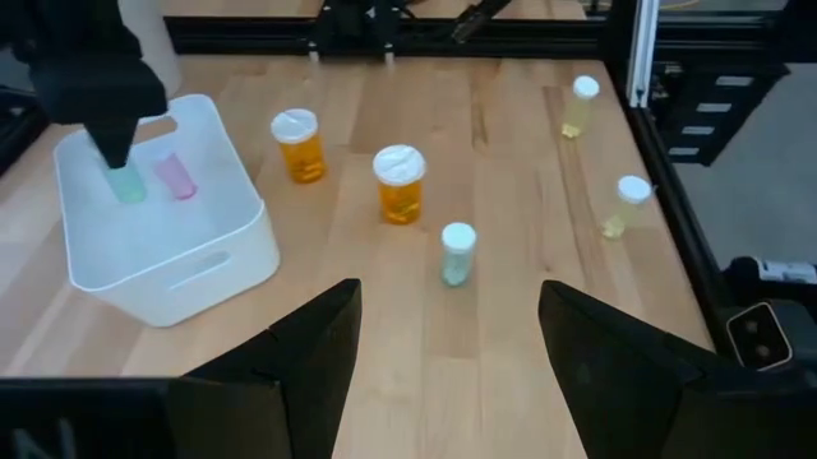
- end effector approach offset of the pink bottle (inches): 12.0
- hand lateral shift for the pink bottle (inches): 9.7 left
